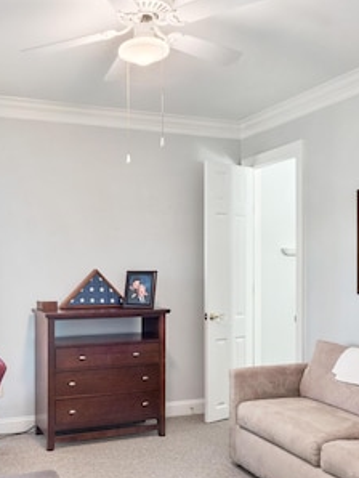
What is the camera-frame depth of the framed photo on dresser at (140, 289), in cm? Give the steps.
Edge pixels: (140, 270), (140, 308)
Actual span parallel to the image plane ≈ 32.1 cm
Span in the image = 308 − 270 = 38 px
Focal length ≈ 520 px
Distance = focal length × actual span / span in the image = 520 × 32.1 / 38 = 439.3 cm
